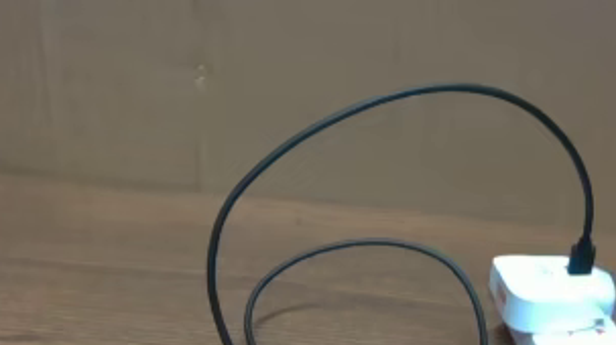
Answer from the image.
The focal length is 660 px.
Depth reading at the spot at pixel (271, 319)? A rough figure will do.
Answer:
44 centimetres.
Which of the spot at pixel (3, 149) and the spot at pixel (334, 9) is at the front, depth-wise?
Answer:
The spot at pixel (334, 9).
What's the depth of the spot at pixel (1, 126) in this frame? A rough figure will do.
Answer:
65 centimetres.
What is the distance between the camera and the spot at pixel (308, 208)? A rough figure will do.
Answer:
61 centimetres.
